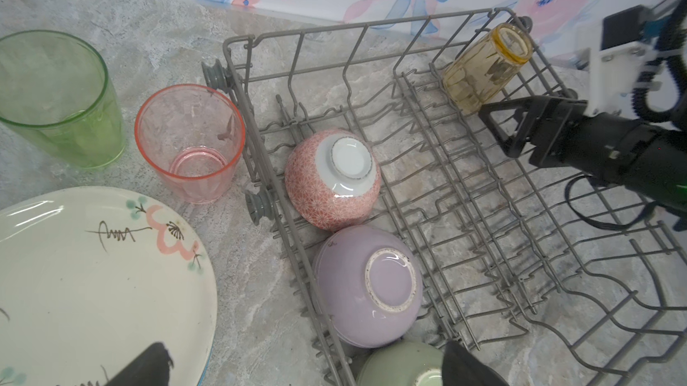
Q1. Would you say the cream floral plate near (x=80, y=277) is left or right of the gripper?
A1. Left

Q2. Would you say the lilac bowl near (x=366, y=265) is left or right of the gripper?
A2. Right

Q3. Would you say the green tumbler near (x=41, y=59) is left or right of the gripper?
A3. Left

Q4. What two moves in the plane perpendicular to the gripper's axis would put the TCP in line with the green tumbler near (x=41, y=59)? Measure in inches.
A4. 8.3 inches left, then 3.1 inches up

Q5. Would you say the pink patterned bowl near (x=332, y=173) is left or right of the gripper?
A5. Right

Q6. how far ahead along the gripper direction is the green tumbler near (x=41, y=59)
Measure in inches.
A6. ~7.5 inches

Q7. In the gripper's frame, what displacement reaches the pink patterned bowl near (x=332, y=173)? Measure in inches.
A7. 1.2 inches right, then 0.8 inches down, then 8.1 inches forward

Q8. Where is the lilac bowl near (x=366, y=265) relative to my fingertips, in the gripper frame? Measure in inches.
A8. 2.2 inches right, then 2.8 inches down, then 5.2 inches forward

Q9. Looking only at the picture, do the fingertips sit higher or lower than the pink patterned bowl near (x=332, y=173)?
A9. Lower

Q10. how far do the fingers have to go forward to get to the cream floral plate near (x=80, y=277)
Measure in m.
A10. ~0.116 metres

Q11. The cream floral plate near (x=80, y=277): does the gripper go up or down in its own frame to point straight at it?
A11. Down

